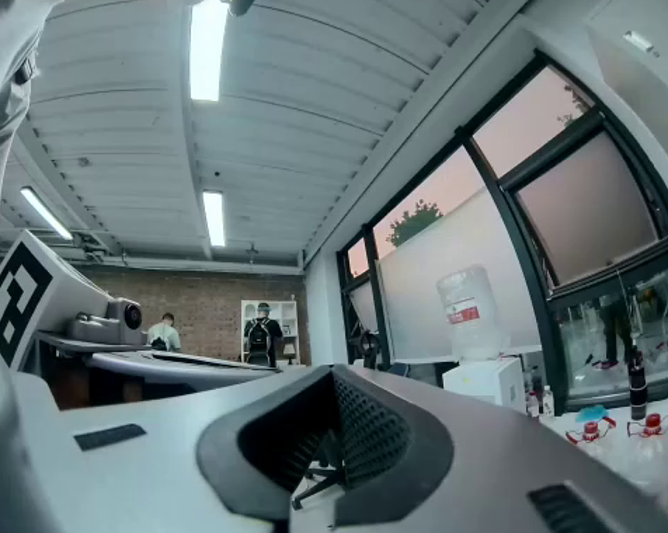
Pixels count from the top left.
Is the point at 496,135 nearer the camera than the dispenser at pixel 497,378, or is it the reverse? dispenser at pixel 497,378
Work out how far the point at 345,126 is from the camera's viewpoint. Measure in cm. 180.2
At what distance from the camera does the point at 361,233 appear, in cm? 310.4
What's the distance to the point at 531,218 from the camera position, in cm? 109.8
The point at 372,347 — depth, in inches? 52.6
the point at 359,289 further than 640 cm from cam Nope.
